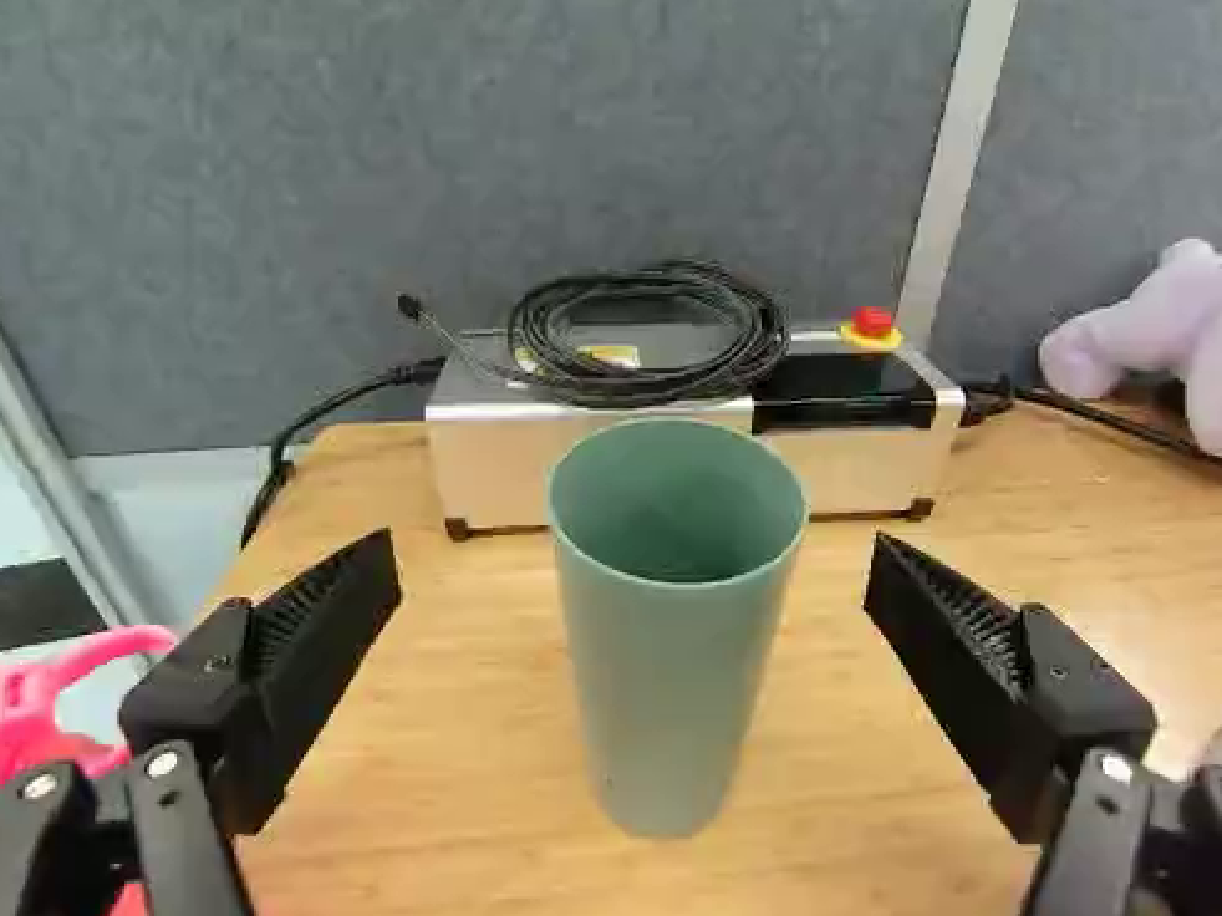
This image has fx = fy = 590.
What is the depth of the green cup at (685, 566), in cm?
24.3
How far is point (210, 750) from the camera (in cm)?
10.6
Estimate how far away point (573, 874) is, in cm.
23.8
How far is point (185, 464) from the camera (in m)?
0.571
